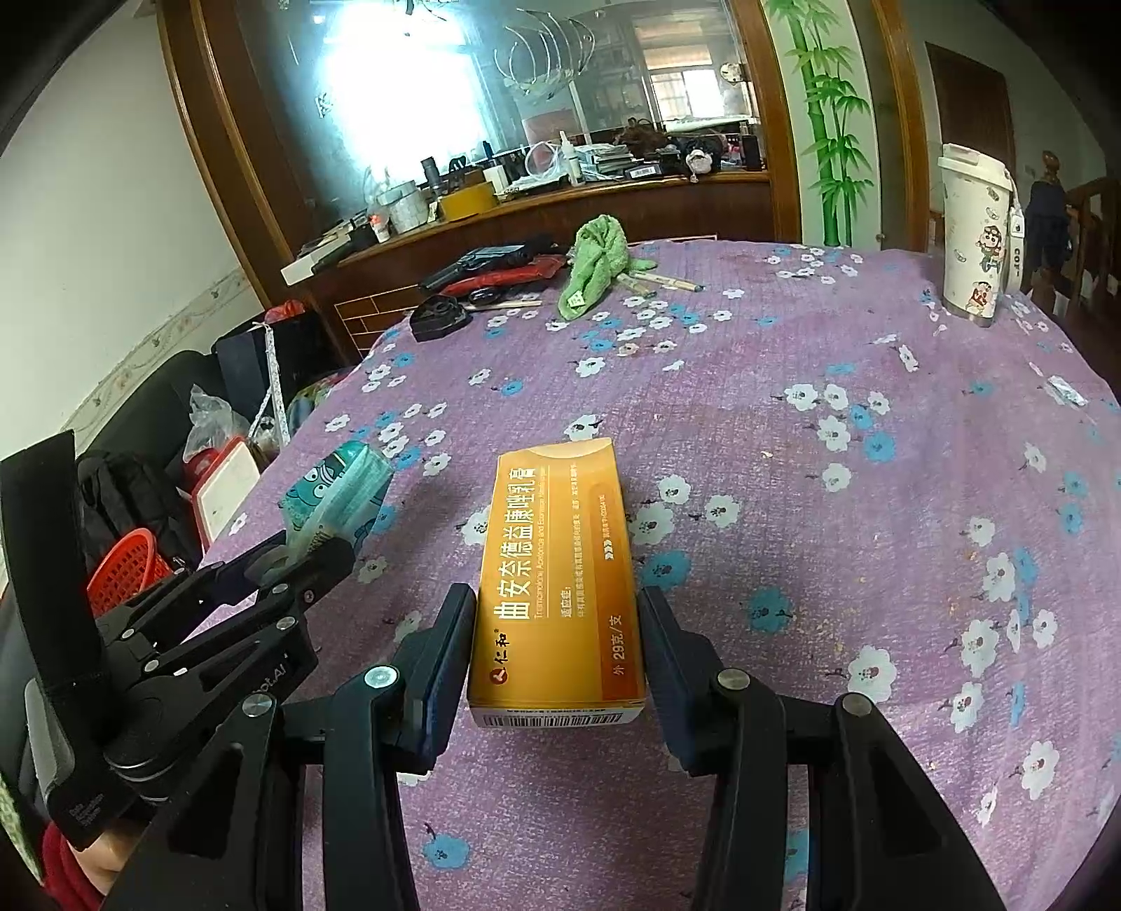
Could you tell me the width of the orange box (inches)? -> 1.8 inches
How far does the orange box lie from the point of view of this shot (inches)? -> 4.8 inches
